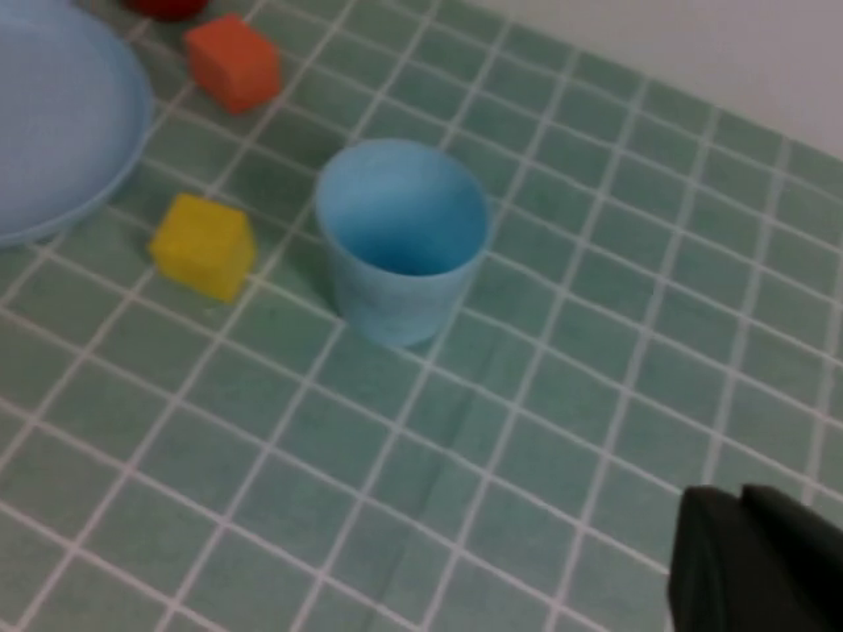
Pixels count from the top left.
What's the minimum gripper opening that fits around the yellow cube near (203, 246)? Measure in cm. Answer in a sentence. Measured across, the yellow cube near (203, 246) comes to 5.2 centimetres.
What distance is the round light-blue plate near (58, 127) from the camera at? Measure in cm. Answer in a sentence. The z-distance from the camera to the round light-blue plate near (58, 127) is 43.5 centimetres.
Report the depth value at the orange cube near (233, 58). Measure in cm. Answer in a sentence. The distance between the lens and the orange cube near (233, 58) is 44.3 centimetres.
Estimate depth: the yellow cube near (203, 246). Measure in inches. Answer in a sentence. In camera coordinates, the yellow cube near (203, 246) has a depth of 14.8 inches.
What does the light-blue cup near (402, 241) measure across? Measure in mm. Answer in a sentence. The real-world width of the light-blue cup near (402, 241) is close to 74 millimetres.
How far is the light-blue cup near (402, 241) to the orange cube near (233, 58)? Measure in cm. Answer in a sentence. The light-blue cup near (402, 241) and the orange cube near (233, 58) sit about 14.4 centimetres from each other.
